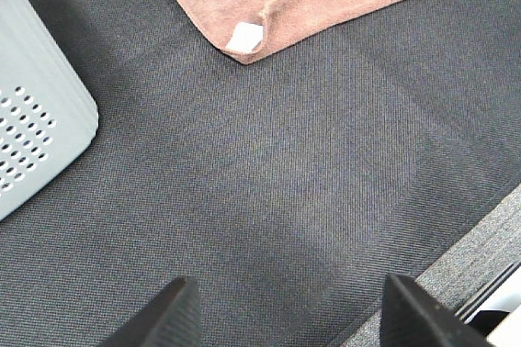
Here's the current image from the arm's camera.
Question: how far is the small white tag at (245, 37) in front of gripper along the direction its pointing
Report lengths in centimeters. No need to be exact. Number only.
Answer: 32

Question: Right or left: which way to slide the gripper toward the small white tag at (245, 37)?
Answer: left

